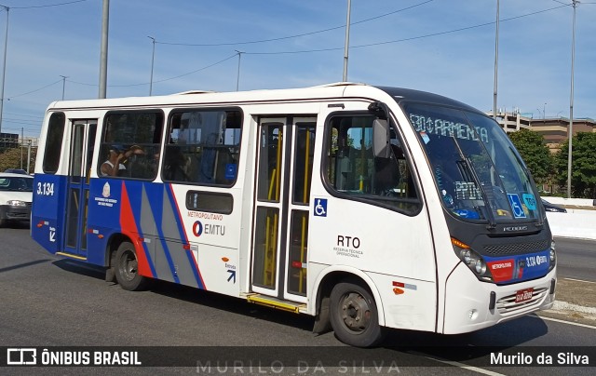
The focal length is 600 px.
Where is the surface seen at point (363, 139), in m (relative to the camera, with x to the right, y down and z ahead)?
(0.74, -0.55, 6.77)

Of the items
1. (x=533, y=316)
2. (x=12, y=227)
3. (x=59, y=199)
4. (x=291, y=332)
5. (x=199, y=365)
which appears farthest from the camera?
(x=12, y=227)

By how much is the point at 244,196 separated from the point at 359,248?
190cm

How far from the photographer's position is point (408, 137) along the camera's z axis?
6293mm

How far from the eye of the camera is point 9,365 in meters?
5.86

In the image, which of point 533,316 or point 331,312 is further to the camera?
point 533,316

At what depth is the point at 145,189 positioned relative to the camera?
9164 millimetres

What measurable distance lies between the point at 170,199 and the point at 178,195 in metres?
0.17

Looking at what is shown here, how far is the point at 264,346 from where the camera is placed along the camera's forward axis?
265 inches

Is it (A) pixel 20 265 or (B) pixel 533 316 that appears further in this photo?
(A) pixel 20 265

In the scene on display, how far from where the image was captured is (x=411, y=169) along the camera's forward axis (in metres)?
6.22

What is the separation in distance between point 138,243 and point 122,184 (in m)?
1.03

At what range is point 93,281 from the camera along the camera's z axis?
1043 cm

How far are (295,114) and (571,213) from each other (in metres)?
20.9

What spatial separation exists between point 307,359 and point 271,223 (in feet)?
6.42

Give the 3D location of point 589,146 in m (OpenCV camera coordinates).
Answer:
(34.79, -4.95, 71.50)

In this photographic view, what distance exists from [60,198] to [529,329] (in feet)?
26.3

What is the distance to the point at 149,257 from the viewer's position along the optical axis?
9039mm

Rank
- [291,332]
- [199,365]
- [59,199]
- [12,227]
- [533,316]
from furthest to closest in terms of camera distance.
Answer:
[12,227] → [59,199] → [533,316] → [291,332] → [199,365]

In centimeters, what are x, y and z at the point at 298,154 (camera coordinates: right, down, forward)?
(1, -42, 741)

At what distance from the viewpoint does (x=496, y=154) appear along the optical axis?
6.88 meters

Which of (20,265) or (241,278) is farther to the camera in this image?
(20,265)

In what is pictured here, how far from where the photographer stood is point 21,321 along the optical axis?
7.51 meters
